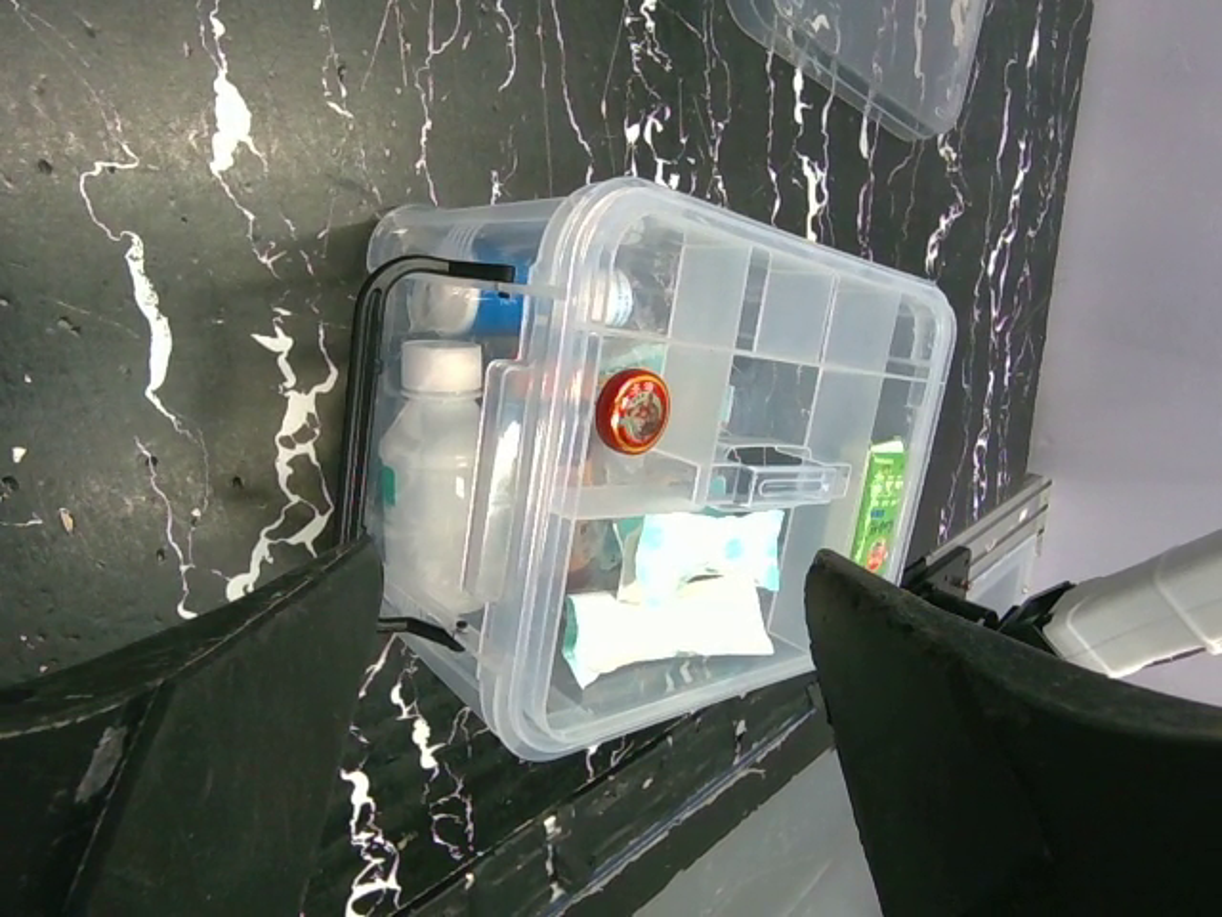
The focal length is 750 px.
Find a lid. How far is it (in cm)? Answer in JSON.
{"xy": [440, 367], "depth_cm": 26.4}
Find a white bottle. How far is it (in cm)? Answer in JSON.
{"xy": [426, 449], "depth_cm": 26.6}
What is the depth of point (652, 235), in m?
0.20
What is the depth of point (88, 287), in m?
0.22
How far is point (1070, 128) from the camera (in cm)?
65.2
